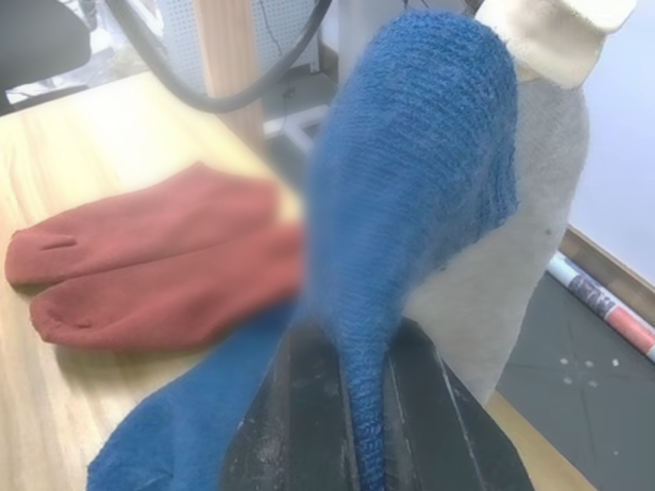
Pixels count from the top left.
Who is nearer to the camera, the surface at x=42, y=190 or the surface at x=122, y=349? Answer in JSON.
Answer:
{"value": "surface at x=122, y=349"}
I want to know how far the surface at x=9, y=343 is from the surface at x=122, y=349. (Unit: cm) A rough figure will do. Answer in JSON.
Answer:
{"value_cm": 8}
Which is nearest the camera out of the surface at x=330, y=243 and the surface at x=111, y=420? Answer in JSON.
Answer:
{"value": "surface at x=330, y=243"}
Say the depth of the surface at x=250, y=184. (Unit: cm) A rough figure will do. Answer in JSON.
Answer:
{"value_cm": 43}
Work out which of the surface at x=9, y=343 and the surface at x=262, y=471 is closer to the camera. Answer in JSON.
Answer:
{"value": "surface at x=262, y=471"}
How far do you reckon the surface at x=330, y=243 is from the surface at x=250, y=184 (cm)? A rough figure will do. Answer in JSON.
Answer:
{"value_cm": 36}
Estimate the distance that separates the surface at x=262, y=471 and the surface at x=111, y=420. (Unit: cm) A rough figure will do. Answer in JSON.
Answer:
{"value_cm": 27}
